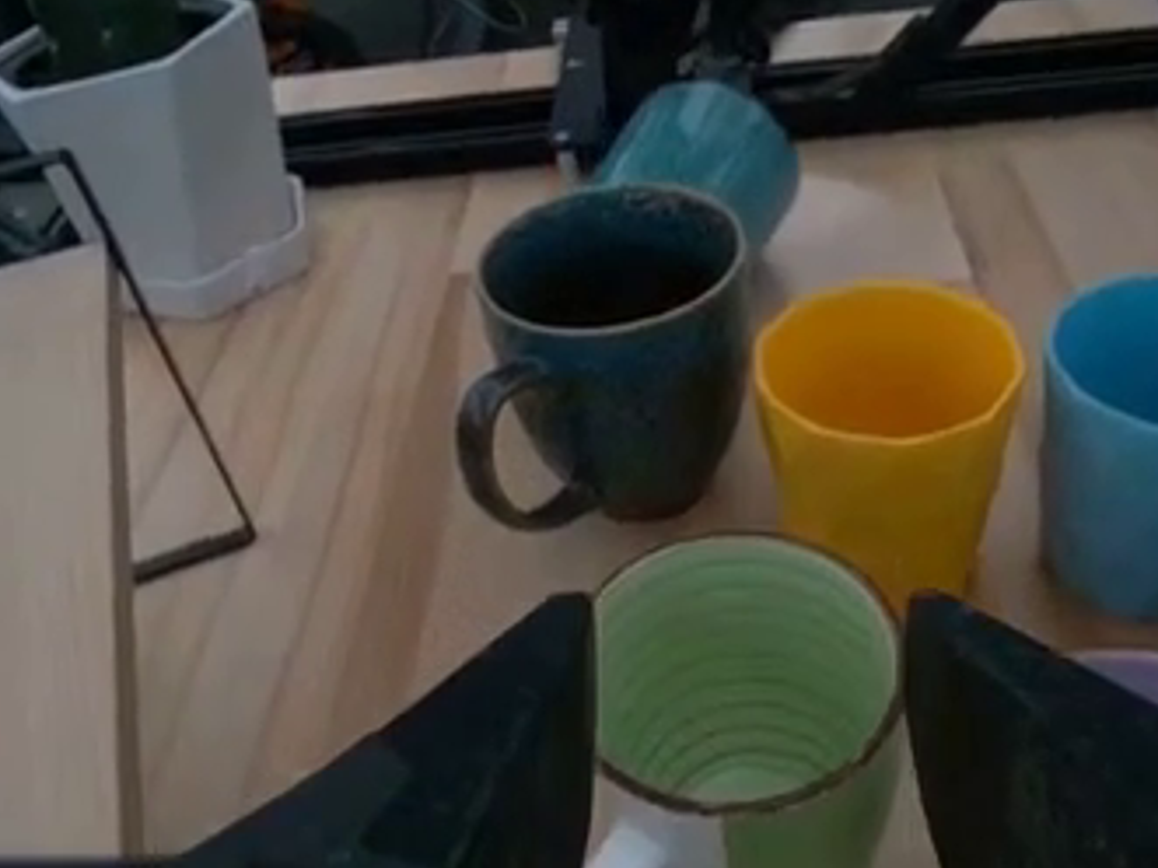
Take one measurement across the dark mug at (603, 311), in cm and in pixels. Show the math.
Real size ≈ 12.7 cm
Edge pixels: (603, 187), (603, 512)
Apparent size = 512 - 187 = 325 px
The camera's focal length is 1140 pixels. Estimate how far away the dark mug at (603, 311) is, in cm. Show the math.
Depth = focal length * real size / apparent size = 1140 * 12.7 / 325 = 44.5 cm
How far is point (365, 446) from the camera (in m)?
0.524
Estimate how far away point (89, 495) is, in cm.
28.9
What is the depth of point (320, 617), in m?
0.448
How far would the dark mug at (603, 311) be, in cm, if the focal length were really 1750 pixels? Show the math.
Depth = focal length * real size / apparent size = 1750 * 12.7 / 325 = 68.4 cm
